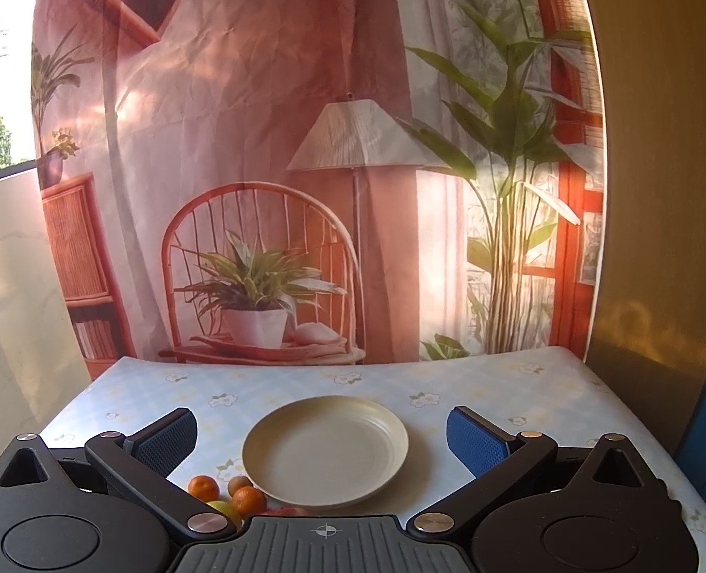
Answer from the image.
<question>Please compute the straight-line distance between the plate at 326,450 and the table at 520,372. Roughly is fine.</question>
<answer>34 centimetres</answer>
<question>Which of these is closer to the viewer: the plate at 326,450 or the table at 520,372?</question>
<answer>the plate</answer>
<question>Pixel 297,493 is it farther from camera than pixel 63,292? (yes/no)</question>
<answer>no</answer>
